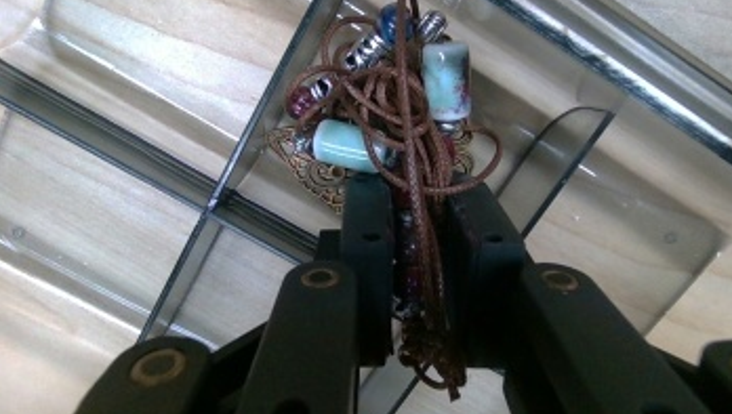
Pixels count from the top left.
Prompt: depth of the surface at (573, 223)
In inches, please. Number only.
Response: 4.7

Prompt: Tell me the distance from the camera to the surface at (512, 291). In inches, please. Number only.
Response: 3.0

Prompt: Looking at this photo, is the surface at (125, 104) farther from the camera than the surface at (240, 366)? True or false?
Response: true

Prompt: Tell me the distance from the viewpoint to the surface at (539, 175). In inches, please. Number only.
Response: 4.6

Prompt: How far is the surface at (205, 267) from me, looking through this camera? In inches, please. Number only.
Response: 5.1

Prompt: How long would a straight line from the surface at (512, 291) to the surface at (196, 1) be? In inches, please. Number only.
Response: 3.7

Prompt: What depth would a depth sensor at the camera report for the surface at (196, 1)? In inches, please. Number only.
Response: 4.2

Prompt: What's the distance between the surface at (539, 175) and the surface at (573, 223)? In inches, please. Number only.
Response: 0.7

